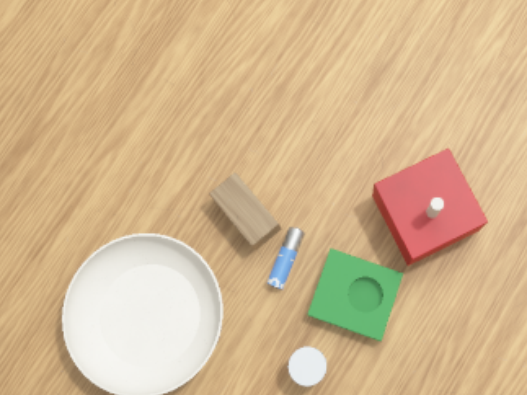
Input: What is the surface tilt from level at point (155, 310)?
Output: approximately 0 degrees
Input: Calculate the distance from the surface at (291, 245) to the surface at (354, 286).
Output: approximately 6 cm
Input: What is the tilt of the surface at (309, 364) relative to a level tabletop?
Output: approximately 0 degrees
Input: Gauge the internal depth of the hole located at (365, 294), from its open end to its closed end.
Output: approximately 1 cm
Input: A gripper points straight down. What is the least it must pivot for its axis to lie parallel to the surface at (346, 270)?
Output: approximately 89 degrees
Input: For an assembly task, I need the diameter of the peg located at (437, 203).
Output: approximately 1 cm
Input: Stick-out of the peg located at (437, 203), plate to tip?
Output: approximately 4 cm
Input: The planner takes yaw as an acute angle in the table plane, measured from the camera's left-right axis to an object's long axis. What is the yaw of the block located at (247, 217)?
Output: approximately 51 degrees
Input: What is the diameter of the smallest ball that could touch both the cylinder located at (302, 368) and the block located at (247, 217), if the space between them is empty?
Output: approximately 9 cm
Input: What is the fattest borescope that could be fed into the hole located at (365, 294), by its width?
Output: approximately 3 cm
